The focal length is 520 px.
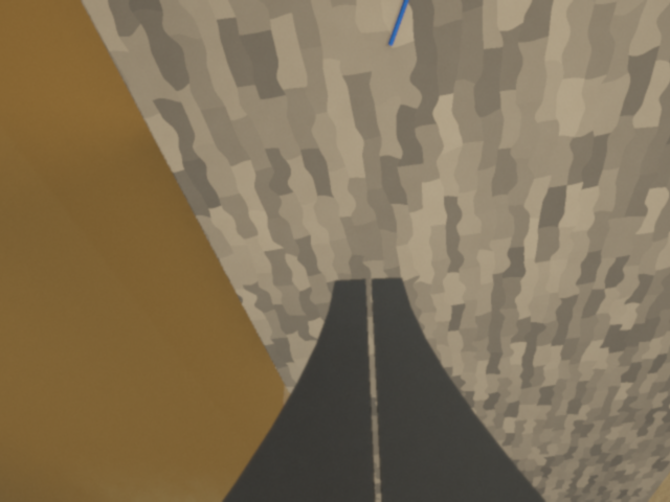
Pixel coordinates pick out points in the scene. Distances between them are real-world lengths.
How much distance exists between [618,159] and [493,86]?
0.437ft

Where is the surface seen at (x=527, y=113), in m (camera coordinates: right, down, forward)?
(0.144, -0.103, 0.379)

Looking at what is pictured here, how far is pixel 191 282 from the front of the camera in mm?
1192

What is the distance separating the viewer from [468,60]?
35.0 cm

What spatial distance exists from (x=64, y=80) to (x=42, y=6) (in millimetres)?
104

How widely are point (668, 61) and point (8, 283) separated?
2.389ft

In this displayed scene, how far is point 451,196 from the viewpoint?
1.436 ft

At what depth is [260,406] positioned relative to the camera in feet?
5.095

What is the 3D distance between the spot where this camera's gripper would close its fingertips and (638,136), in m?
0.387

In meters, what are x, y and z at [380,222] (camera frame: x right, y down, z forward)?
(0.041, -0.026, 0.460)

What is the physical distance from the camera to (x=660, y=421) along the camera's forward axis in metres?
0.764

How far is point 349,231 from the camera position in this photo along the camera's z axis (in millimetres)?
468

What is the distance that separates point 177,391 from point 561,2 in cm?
97.1

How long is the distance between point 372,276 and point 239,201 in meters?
0.152

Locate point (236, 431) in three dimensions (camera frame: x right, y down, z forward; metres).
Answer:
(-0.248, 0.457, 1.339)

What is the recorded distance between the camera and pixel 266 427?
1.585 m

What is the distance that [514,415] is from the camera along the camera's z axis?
2.426 feet

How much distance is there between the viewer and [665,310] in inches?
21.93
